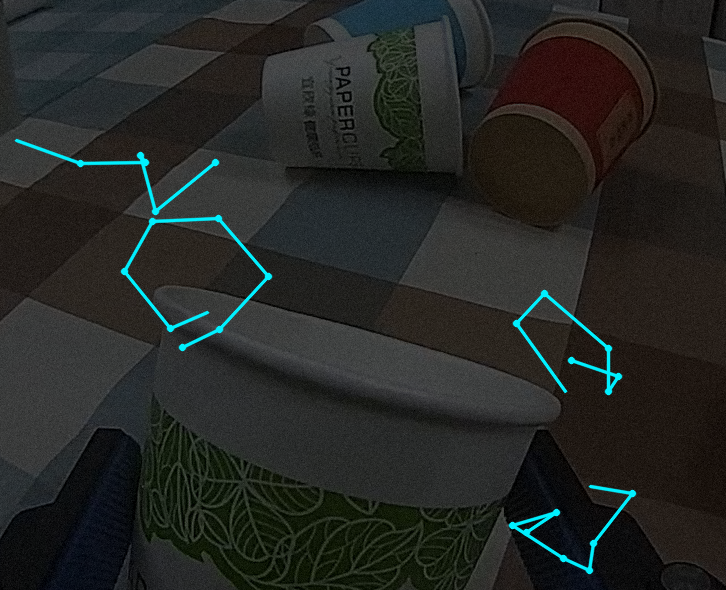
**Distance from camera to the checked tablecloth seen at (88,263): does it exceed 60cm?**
no

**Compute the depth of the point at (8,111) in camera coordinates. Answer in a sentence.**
From the viewpoint of this photo, the point at (8,111) is 51.7cm away.

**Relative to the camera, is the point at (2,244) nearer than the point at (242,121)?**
yes

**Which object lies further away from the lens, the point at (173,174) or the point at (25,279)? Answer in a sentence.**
Between the point at (173,174) and the point at (25,279), the object deeper in the scene is the point at (173,174).

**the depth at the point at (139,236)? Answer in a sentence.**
The distance between the camera and the point at (139,236) comes out to 30.7cm.

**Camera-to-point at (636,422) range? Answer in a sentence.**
From where the picture was taken, the point at (636,422) is about 22.4cm away.

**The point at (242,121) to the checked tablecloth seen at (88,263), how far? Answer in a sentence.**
The real-world distance between the point at (242,121) and the checked tablecloth seen at (88,263) is approximately 15.0cm.

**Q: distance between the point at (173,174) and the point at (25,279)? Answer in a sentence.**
In the real scene, the point at (173,174) and the point at (25,279) are separated by 10.4cm, point to point.

